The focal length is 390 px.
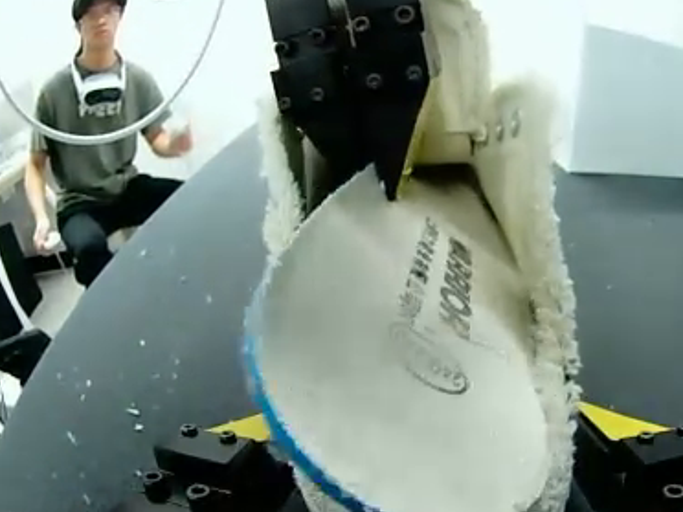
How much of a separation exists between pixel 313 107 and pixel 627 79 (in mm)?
309

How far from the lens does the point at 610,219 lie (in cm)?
22.4

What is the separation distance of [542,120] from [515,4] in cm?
152.7

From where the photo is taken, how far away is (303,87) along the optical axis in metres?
0.105

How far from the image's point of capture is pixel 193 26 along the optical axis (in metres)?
1.318

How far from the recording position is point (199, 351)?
6.61 inches

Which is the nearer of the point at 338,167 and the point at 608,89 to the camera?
the point at 338,167

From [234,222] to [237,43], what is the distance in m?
1.406

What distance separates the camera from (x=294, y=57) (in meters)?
0.104

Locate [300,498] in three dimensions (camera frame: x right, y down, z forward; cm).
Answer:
(-1.7, 7.4, 10.4)

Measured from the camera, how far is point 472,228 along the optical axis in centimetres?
11.3

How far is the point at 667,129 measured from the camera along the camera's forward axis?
26.2 cm

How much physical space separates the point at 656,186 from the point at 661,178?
1.27 inches

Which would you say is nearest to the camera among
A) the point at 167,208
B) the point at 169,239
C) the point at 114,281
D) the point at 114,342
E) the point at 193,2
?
the point at 114,342

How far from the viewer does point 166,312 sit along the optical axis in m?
0.197

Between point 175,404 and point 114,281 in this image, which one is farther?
point 114,281

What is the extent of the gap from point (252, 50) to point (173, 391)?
1531 millimetres

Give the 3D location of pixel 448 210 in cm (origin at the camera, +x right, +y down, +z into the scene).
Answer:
(3.3, -1.4, 11.5)

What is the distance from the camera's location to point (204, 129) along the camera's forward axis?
5.114 feet

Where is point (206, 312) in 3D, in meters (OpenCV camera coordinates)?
(-0.071, 0.028, 0.192)

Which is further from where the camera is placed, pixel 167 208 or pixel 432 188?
pixel 167 208

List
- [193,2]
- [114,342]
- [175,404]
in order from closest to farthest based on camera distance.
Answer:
1. [175,404]
2. [114,342]
3. [193,2]
